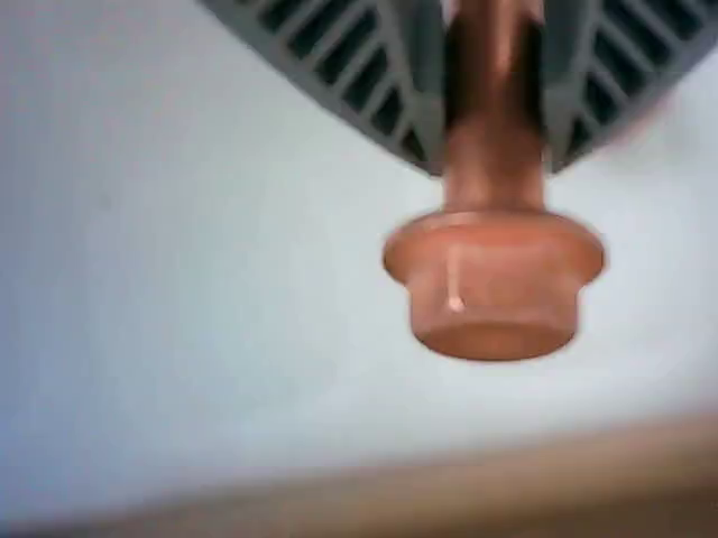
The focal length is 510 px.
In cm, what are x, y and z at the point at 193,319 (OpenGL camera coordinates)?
(-6.0, -2.2, -19.9)

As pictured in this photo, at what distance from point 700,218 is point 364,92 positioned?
0.722ft

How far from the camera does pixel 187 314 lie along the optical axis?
19.9cm

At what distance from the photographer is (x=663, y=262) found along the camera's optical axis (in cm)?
22.8

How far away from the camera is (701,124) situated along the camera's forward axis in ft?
0.755

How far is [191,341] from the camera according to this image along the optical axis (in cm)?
20.0

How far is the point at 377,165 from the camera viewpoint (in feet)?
0.678

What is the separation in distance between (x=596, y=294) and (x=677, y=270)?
0.126 feet

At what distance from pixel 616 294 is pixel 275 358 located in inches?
6.00

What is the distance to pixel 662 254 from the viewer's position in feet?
0.748

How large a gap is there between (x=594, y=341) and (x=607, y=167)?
7.7 cm

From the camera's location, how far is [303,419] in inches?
8.19

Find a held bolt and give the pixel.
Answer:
(490,269)

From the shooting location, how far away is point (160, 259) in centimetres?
19.5

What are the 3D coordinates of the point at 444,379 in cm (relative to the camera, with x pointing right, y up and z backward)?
(4.2, -5.0, -21.8)
